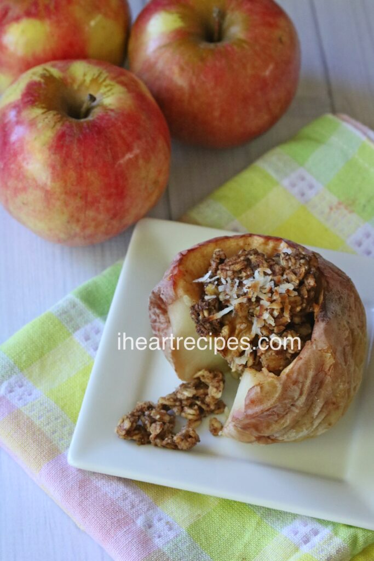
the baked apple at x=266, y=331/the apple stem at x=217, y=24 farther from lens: the apple stem
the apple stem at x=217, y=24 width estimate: 0.3 centimeters
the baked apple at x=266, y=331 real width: 7.4 centimeters
